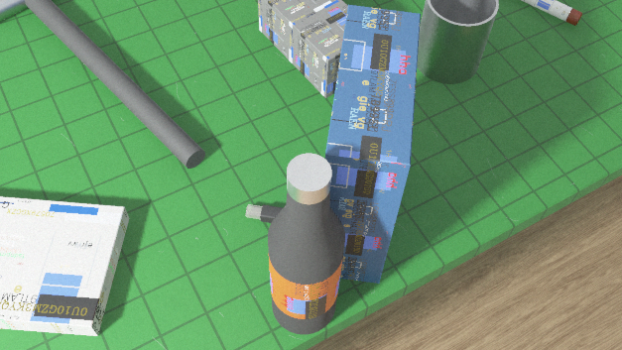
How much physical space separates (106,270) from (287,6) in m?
0.343

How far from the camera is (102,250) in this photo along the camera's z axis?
0.647 m

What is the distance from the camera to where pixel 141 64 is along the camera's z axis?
2.624ft

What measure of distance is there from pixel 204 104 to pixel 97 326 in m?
0.268

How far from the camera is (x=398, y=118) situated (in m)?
0.504

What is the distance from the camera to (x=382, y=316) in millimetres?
1355

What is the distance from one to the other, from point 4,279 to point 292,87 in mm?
354

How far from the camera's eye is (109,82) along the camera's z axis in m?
0.758

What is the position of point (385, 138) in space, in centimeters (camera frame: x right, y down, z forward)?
(5.4, -2.7, 49.4)

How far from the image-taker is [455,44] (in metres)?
0.739

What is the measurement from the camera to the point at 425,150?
745mm

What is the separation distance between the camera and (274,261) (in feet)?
1.738

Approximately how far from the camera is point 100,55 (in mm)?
774

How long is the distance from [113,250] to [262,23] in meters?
0.325

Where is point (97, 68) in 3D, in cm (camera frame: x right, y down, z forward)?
(-23.5, -11.7, 76.6)

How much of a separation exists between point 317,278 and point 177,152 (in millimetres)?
255

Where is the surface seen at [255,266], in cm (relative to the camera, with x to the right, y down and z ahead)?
(-5.3, 8.8, 66.9)
